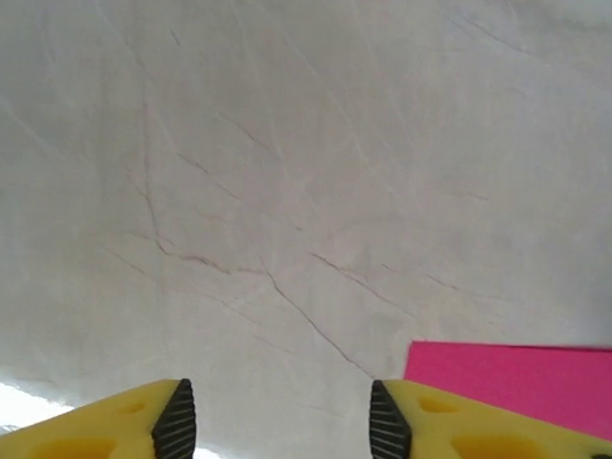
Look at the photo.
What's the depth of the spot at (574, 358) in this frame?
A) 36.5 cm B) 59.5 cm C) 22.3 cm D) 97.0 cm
C
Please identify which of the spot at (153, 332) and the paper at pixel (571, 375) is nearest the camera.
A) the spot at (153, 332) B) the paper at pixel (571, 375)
A
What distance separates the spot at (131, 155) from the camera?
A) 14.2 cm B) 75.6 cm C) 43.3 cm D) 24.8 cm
A
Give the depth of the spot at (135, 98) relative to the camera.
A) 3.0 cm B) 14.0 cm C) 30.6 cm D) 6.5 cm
B
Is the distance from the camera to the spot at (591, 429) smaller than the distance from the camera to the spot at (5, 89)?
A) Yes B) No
B
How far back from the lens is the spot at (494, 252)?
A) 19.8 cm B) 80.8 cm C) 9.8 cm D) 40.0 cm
A
